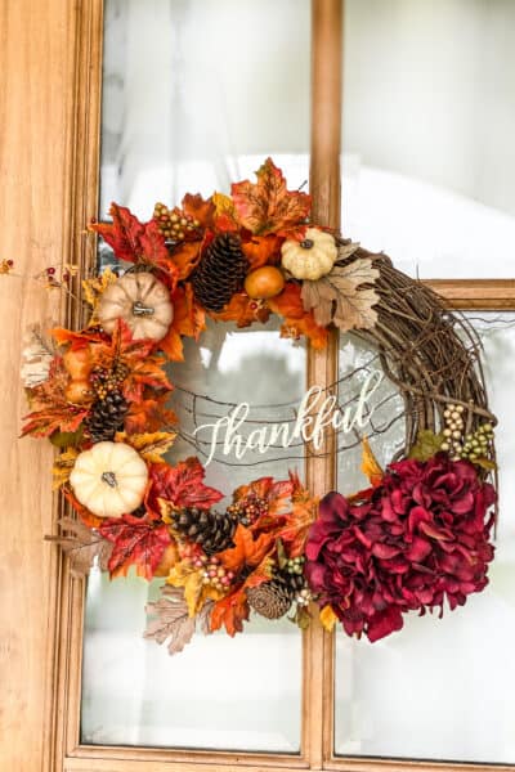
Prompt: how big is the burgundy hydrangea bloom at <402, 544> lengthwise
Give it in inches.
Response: About 8.9 inches.

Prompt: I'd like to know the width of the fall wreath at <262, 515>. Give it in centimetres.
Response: About 45.7 centimetres.

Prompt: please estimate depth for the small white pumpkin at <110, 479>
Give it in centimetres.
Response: About 152.9 centimetres.

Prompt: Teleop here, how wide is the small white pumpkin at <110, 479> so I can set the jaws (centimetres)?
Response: About 8.6 centimetres.

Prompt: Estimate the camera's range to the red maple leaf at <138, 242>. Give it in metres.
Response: About 1.575 metres.

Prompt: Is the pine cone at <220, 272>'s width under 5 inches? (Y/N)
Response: Y.

